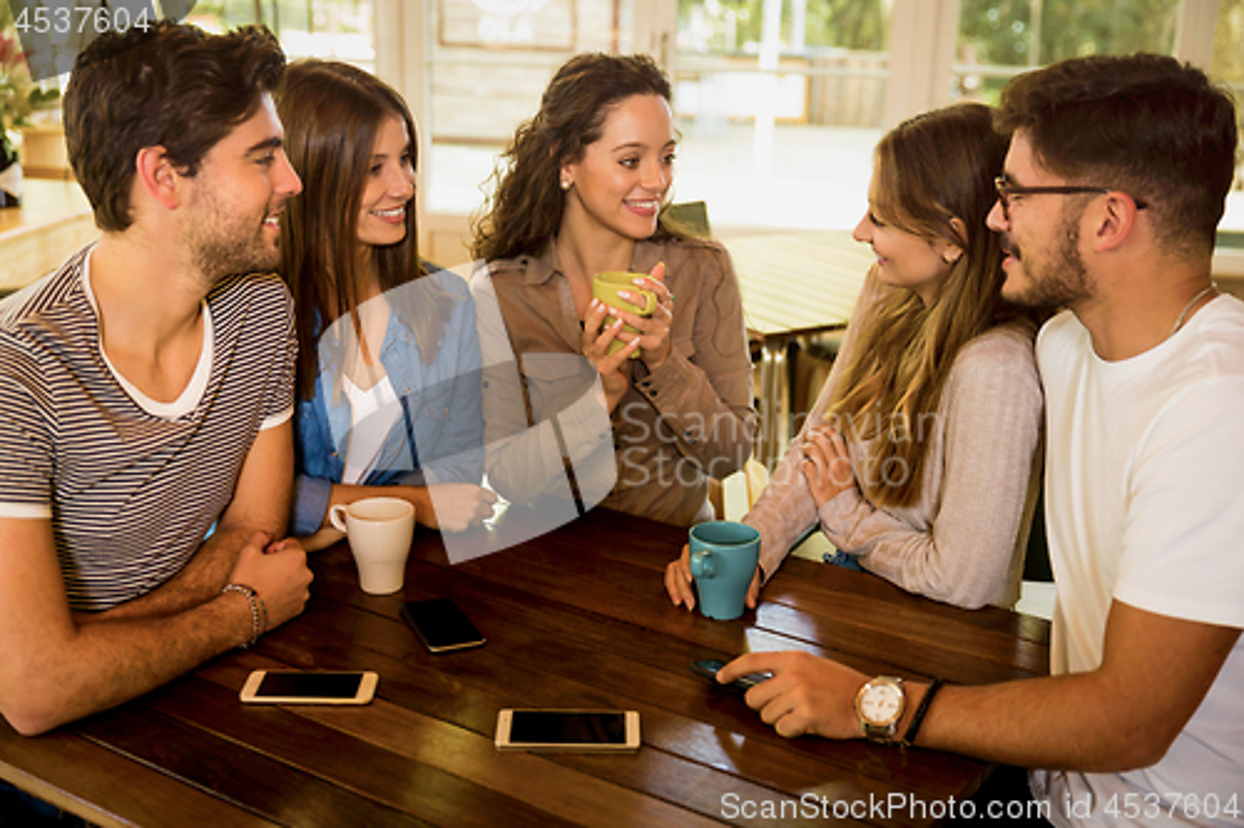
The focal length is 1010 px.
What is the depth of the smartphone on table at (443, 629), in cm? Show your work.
Edge pixels: (402, 607), (485, 642)
Actual size ≈ 10.9 cm
Size in pixels = sqrt((485 - 402)^2 + (642 - 607)^2) = 90 px
Distance = focal length * actual size / size in pixels = 1010 * 10.9 / 90 = 122.3 cm
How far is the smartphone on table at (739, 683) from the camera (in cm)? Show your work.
Edge pixels: (693, 663), (764, 681)
Actual size ≈ 8.3 cm
Size in pixels = sqrt((764 - 693)^2 + (681 - 663)^2) = 73 px
Distance = focal length * actual size / size in pixels = 1010 * 8.3 / 73 = 114.8 cm
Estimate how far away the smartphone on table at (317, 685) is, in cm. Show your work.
Edge pixels: (242, 688), (376, 690)
Actual size ≈ 14.6 cm
Size in pixels = sqrt((376 - 242)^2 + (690 - 688)^2) = 134 px
Distance = focal length * actual size / size in pixels = 1010 * 14.6 / 134 = 110.0 cm
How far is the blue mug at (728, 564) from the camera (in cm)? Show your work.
Edge pixels: (724, 521), (724, 620)
Actual size ≈ 12.3 cm
Size in pixels = 620 - 521 = 99 px
Distance = focal length * actual size / size in pixels = 1010 * 12.3 / 99 = 125.5 cm
